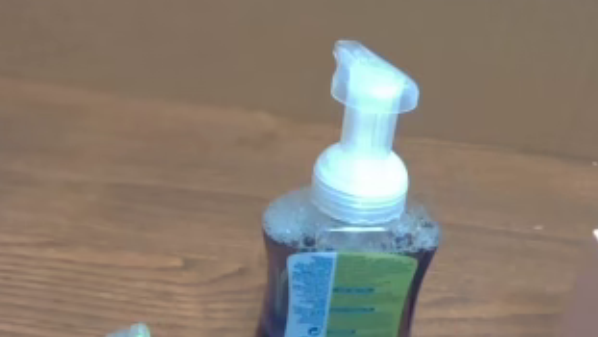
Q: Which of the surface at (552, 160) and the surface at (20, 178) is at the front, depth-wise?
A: The surface at (20, 178)
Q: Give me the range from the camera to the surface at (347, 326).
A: Around 28.3 cm
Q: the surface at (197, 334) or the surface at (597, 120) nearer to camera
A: The surface at (197, 334)
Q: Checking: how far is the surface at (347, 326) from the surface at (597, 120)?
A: Around 42.4 cm
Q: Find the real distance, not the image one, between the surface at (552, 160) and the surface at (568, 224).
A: Around 12.2 cm
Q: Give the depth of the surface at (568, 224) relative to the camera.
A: Around 49.4 cm
